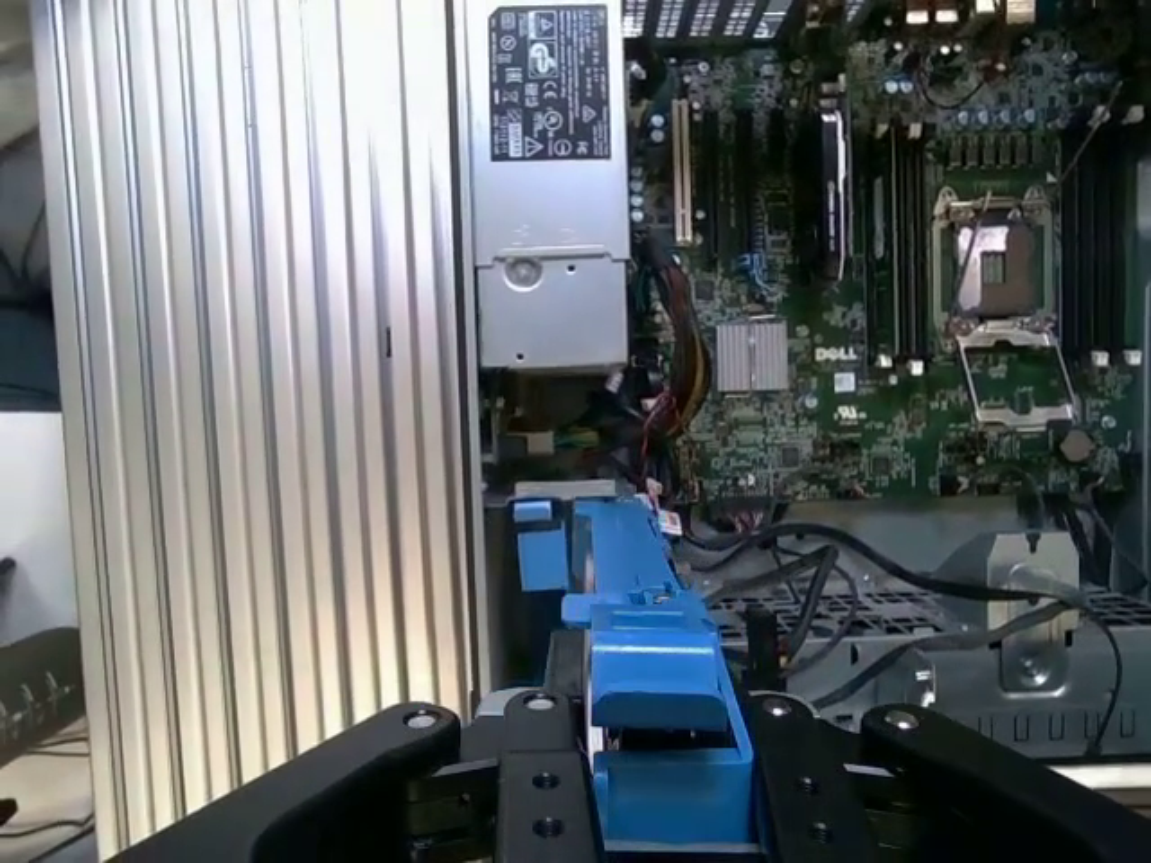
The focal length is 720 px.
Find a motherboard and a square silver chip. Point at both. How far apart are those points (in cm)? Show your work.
Motherboard: pixel (892, 225), depth ≈ 44.5 cm
Square silver chip: pixel (749, 346), depth ≈ 44.7 cm
Offset across the image ≈ 11.8 cm
Depth offset = 44.7 - 44.5 = 0.2 cm
Total distance = √(offset across the image² + depth offset²) = √(11.8² + 0.2²) = 11.8 cm
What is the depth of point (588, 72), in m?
0.300
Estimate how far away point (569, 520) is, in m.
0.318
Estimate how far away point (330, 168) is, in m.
0.472
